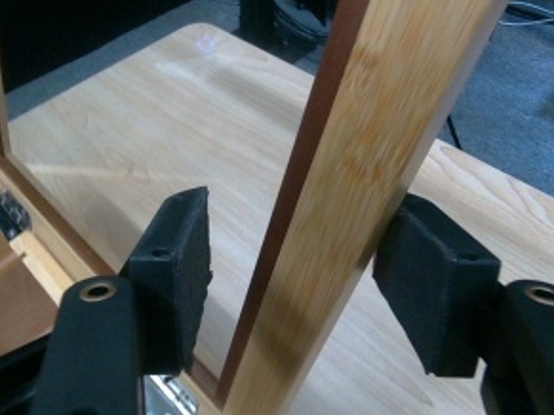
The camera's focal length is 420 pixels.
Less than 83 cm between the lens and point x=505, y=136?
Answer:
No
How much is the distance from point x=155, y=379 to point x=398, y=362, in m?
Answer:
Just about 0.147 m.
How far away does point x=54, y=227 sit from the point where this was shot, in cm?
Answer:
Its depth is about 20.2 cm.
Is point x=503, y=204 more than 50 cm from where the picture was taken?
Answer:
No
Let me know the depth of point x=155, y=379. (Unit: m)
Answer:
Looks like 0.168 m.
